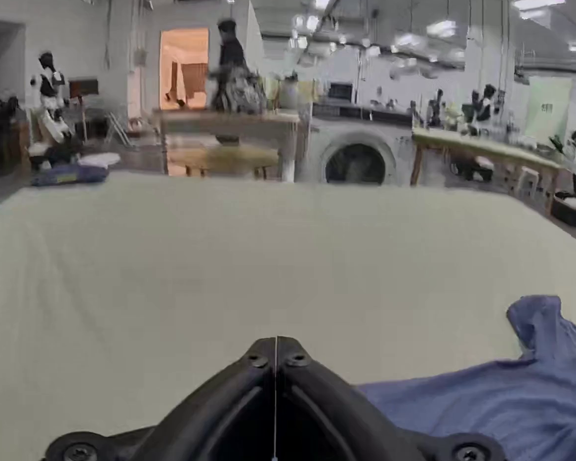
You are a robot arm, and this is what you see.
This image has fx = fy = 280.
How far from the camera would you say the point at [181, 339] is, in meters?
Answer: 0.324 m
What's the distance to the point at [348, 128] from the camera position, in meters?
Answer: 1.383 m
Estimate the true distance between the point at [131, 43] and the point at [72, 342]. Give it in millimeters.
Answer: 6402 mm
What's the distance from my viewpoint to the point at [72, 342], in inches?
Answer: 10.7 in
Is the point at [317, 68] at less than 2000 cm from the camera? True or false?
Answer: true
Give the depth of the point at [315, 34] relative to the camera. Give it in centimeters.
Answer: 689.2 cm
